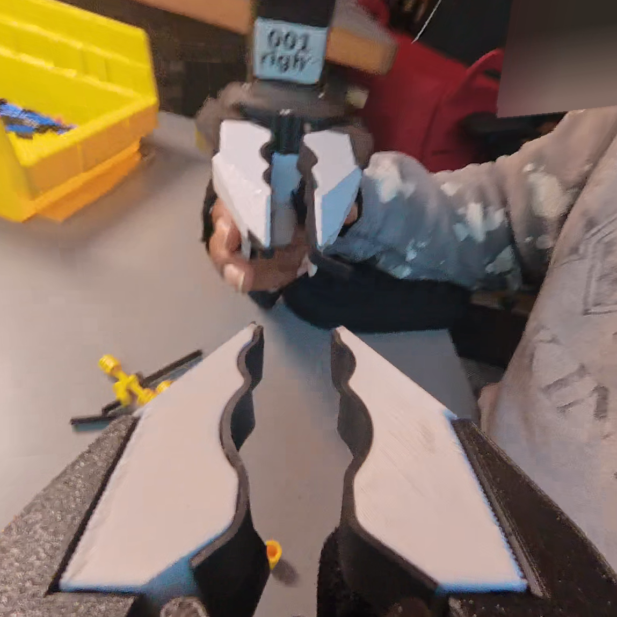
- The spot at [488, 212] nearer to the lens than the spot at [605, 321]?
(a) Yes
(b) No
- (b) No
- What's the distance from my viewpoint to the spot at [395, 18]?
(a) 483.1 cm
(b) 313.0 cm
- (a) 483.1 cm
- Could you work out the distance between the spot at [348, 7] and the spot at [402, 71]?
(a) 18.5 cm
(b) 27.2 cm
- (a) 18.5 cm
